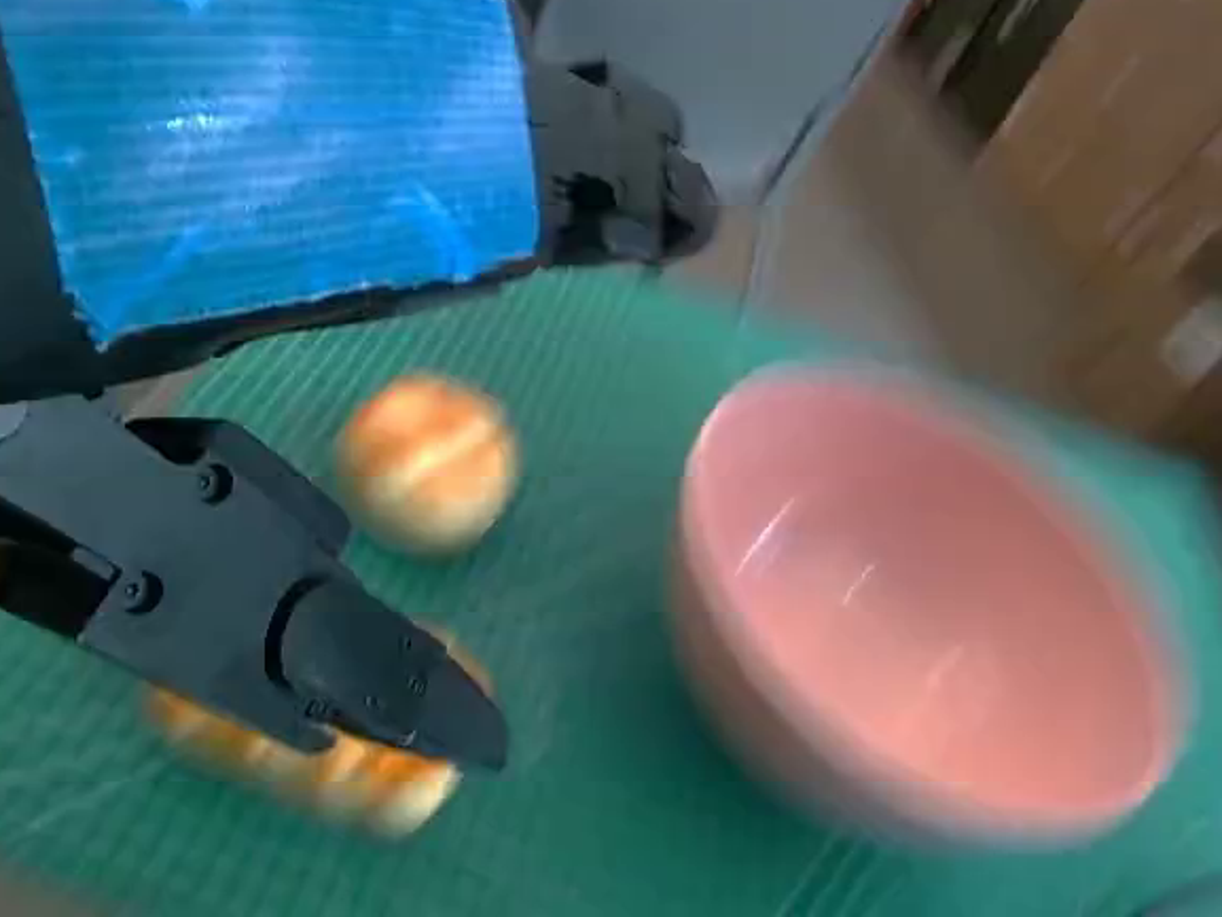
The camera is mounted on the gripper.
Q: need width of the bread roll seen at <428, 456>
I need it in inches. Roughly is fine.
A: 3 inches
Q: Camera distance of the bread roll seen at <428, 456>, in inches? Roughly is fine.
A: 14 inches
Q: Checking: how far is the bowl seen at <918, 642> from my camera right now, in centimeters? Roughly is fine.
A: 37 centimeters
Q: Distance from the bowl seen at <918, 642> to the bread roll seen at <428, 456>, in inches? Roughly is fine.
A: 9 inches
